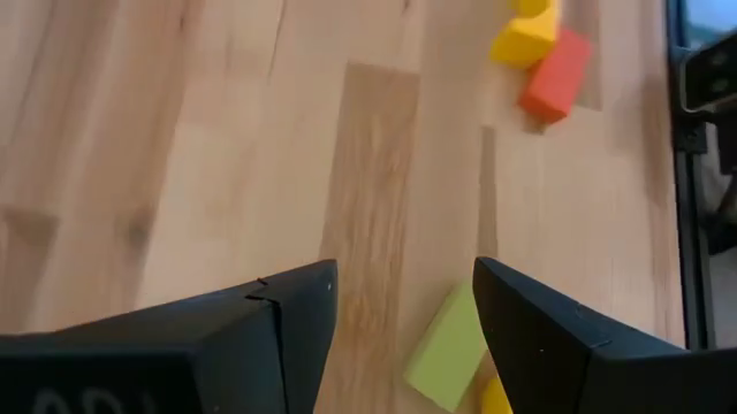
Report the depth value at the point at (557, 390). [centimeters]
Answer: ~6.6 centimeters
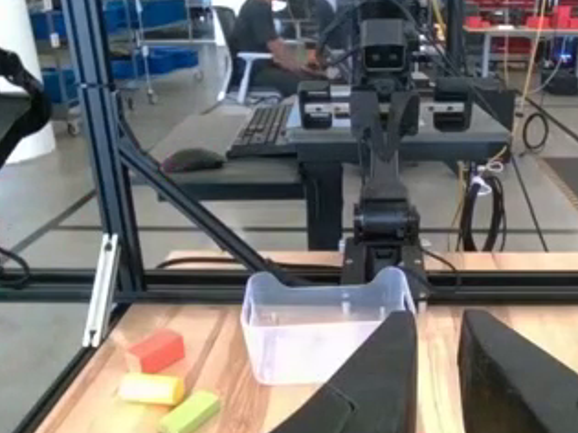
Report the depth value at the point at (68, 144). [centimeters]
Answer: ~473.2 centimeters
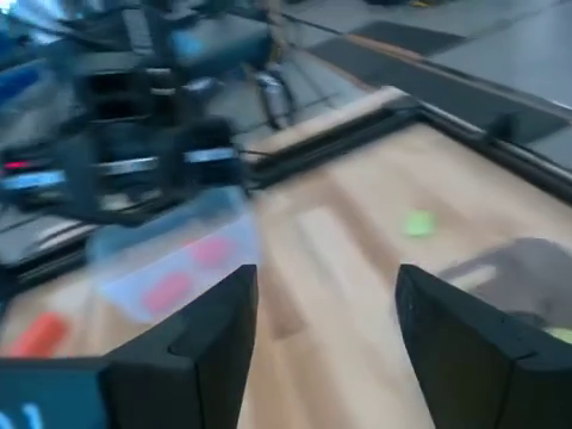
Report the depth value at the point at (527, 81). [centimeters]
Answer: ~229.6 centimeters
